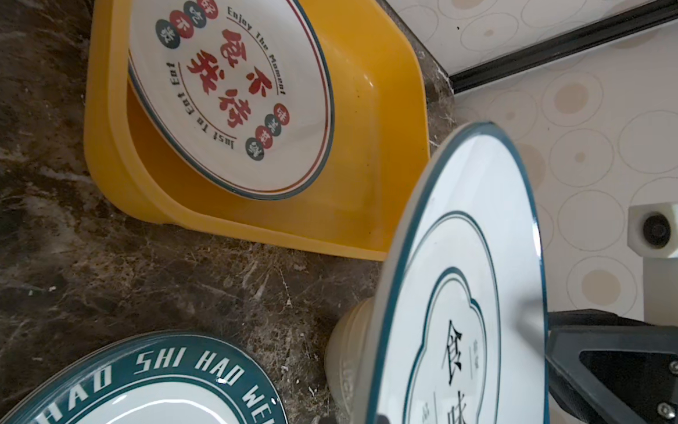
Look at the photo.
Along the viewing direction, how far away is the plastic bin near (371, 108)?
A: 72.0 centimetres
B: 22.8 centimetres
C: 49.1 centimetres
D: 33.5 centimetres
C
Which has the lower depth value, the surface at (266, 178) or the surface at (394, 89)?
A: the surface at (394, 89)
B: the surface at (266, 178)
B
Find which of the surface at (326, 158) and the surface at (36, 277) lies farther from the camera.
A: the surface at (326, 158)
B: the surface at (36, 277)
A
The surface at (381, 79) is how far from the camera?
A: 24.9 centimetres
B: 48.6 centimetres
B
Camera-to-surface at (186, 223) range?
A: 19.5 centimetres
B: 35.5 centimetres
A
Depth reading at the surface at (135, 345)?
A: 9.6 centimetres
B: 21.1 centimetres
B
